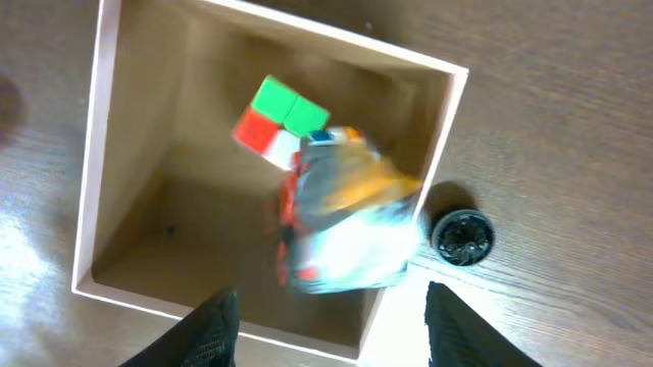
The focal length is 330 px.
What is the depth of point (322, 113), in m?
0.23
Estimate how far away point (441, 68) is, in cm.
17.2
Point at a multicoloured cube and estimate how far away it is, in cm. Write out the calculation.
Location: (282, 117)
Endpoints: (261, 155), (299, 95)
Size in the image = √((299 − 261)² + (155 − 95)²) = 71 px
Real size ≈ 5.0 cm
Distance = focal length × real size / size in the image = 330 × 5.0 / 71 = 23.2 cm
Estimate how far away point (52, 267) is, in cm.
31.0
